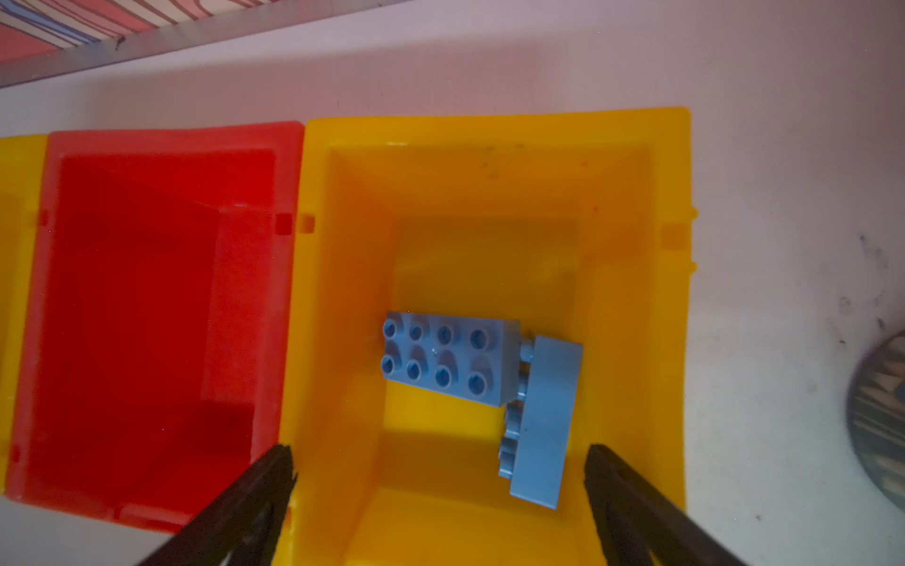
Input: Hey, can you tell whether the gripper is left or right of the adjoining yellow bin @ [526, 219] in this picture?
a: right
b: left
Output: b
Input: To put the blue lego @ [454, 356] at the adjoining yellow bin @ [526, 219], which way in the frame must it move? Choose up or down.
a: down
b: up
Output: b
